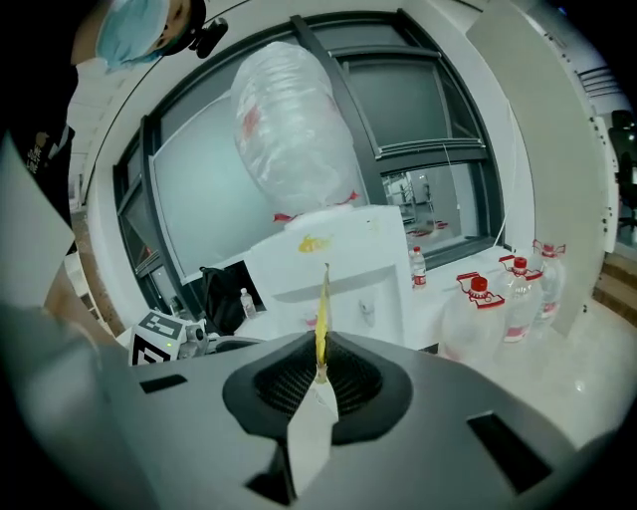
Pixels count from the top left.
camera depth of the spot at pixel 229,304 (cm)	90.7
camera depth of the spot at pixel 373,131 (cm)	71.0
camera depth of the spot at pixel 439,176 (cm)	102.4
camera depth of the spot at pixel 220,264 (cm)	105.2
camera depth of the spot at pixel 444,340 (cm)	45.4
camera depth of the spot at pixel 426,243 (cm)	131.2
